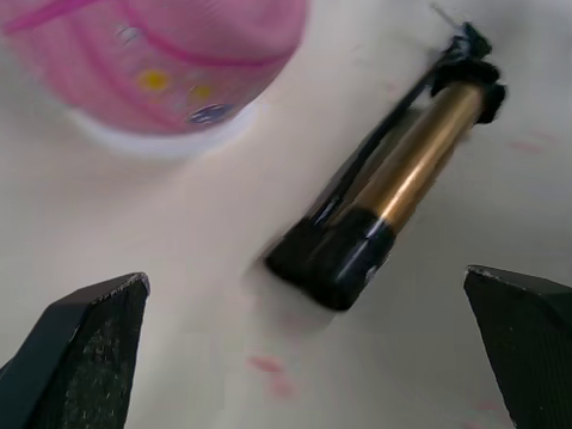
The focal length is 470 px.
Question: What is the depth value of the point at (235, 326)?
Answer: around 0.196 m

Question: is the point at (299, 386) more distant from the lens than the point at (284, 236)
True or false?
Answer: false

Question: What is the depth value of the point at (247, 330)?
Answer: around 0.195 m

Question: Roughly how much farther back than the point at (570, 355) is the point at (257, 426)?
Answer: around 0.099 m

Question: Distance of the point at (385, 265) from the lens?
Answer: around 0.224 m

